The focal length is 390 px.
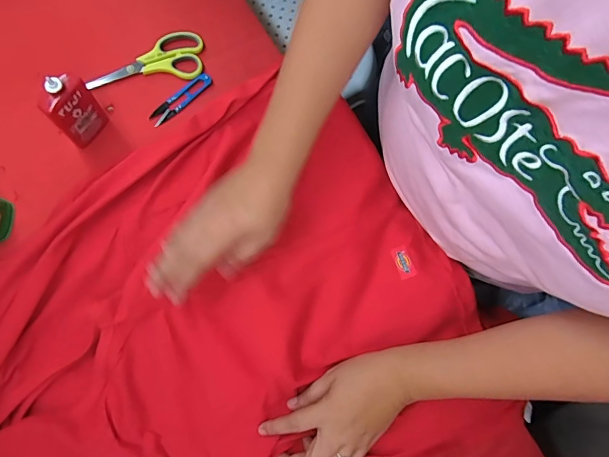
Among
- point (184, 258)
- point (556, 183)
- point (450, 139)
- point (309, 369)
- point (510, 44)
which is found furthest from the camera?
point (309, 369)

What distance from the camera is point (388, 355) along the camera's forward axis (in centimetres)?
43.7

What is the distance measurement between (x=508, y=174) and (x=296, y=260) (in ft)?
0.865

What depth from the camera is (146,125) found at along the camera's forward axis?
1.749ft

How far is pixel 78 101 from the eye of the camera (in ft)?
1.457

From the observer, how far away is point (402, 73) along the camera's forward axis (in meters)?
0.288

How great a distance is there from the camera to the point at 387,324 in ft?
1.553

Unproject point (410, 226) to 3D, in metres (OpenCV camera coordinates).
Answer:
(0.133, -0.002, 0.508)

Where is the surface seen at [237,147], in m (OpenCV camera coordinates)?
(-0.090, -0.107, 0.514)

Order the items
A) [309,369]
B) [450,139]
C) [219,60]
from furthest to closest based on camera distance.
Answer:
1. [219,60]
2. [309,369]
3. [450,139]

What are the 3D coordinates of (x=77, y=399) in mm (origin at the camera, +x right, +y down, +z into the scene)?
(-252, 189, 416)

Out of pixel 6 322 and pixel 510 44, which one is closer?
pixel 510 44

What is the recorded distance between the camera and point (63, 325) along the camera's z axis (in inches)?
16.88

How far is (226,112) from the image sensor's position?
0.508 metres

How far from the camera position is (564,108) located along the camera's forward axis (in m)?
0.215

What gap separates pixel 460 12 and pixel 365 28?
18.2 centimetres

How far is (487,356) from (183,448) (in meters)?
0.341

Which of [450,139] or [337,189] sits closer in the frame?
[450,139]

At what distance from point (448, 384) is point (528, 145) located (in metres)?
0.264

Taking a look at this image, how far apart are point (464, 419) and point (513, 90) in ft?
1.324

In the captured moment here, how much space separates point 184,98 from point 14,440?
0.451 meters

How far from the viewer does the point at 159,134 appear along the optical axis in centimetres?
52.9
